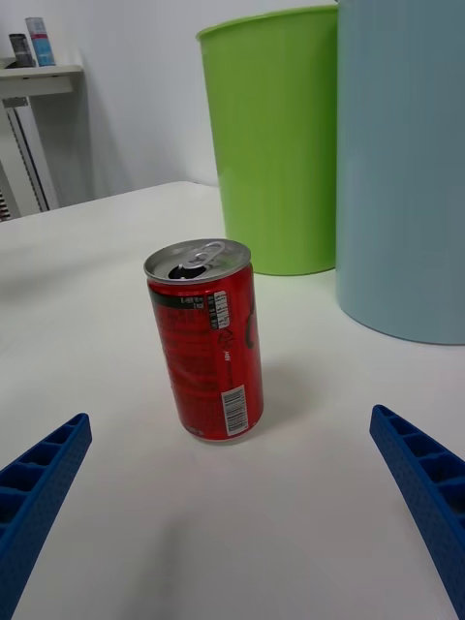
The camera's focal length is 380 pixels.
### What's the grasp width for the can?
1.9 inches.

### Along its longest axis, how long is the can?
4.3 inches.

### Along the viewing direction, how far away is the can?
7.0 inches.

